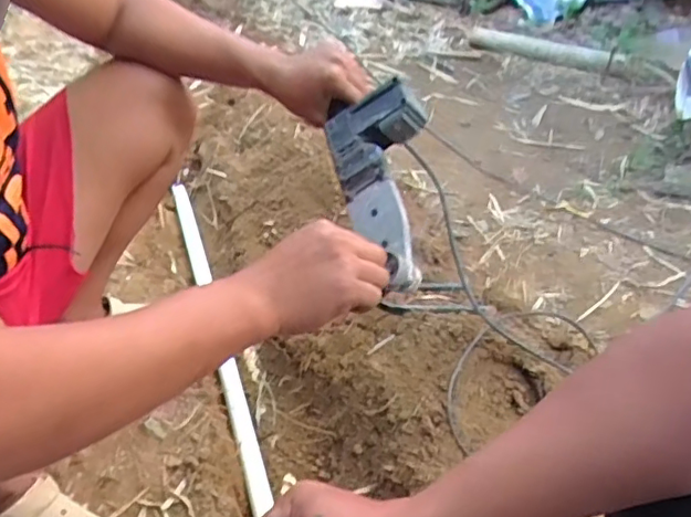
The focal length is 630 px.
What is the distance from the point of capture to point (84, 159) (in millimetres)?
833

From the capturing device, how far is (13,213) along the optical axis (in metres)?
0.707

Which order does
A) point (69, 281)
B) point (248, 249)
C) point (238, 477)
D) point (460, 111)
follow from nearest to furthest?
point (69, 281) → point (238, 477) → point (248, 249) → point (460, 111)

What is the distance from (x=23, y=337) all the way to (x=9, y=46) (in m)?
2.277

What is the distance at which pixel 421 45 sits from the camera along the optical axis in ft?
7.503

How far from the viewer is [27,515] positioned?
73.4 cm

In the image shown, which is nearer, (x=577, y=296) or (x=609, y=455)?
(x=609, y=455)

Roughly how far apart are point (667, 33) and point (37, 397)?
2.578 meters

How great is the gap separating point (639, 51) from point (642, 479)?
2098mm

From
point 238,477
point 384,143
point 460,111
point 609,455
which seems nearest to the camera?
point 609,455

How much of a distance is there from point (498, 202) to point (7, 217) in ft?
3.236

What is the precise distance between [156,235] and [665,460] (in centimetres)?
119.1

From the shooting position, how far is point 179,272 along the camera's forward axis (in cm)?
129.3

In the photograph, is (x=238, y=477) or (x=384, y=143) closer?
(x=384, y=143)

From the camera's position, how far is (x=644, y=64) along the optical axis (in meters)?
2.053

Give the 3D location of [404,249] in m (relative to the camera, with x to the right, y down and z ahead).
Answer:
(0.060, -0.010, 0.649)

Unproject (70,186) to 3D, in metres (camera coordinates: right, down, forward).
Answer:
(-0.351, -0.092, 0.818)

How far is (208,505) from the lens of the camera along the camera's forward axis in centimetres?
84.3

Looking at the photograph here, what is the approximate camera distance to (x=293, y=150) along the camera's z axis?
145.5cm

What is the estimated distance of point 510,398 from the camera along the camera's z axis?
3.007 ft

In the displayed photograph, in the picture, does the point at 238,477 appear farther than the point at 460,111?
No

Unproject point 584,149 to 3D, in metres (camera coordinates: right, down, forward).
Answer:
(0.602, -0.275, 1.582)

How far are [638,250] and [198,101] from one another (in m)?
1.271
